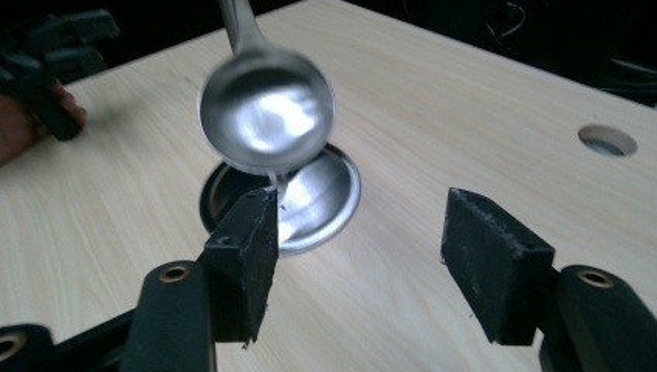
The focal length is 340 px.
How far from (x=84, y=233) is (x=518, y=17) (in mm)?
1746

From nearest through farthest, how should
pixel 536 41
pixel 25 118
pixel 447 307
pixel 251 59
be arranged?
pixel 251 59
pixel 447 307
pixel 25 118
pixel 536 41

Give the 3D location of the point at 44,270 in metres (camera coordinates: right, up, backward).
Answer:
(-0.230, -0.069, -0.271)

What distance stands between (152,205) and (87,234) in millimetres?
57

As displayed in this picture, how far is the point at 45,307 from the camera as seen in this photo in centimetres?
24.9

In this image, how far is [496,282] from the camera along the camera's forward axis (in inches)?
2.90

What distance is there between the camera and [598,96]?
383 mm

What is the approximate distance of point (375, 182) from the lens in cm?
31.4

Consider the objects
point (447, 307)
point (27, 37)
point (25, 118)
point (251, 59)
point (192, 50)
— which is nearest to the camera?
point (251, 59)

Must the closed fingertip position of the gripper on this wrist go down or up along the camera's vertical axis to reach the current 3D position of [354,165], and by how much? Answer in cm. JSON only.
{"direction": "up", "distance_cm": 2.6}

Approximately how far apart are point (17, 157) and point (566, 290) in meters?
0.50

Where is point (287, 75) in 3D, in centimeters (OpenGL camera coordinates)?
(-2.6, 7.0, -21.3)

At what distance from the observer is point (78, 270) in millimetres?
269

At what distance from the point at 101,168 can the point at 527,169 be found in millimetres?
426

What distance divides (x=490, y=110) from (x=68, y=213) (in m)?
0.44

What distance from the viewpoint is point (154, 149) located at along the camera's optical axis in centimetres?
36.8

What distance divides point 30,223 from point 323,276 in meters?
0.28

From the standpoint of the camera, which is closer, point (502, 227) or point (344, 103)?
point (502, 227)

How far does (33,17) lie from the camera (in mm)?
357

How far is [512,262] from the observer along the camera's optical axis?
68 millimetres

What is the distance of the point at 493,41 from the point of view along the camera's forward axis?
1.45 m

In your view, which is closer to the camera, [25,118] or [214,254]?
[214,254]

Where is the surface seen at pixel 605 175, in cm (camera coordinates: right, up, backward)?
(25.0, 0.9, -30.2)

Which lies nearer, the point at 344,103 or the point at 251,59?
the point at 251,59

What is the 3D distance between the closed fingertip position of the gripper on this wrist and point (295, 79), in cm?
12.8

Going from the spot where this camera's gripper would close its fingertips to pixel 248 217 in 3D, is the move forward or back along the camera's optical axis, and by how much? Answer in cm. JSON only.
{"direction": "back", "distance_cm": 3.1}

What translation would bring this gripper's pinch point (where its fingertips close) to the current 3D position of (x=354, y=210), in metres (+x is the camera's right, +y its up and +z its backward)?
(0.014, -0.014, -0.179)
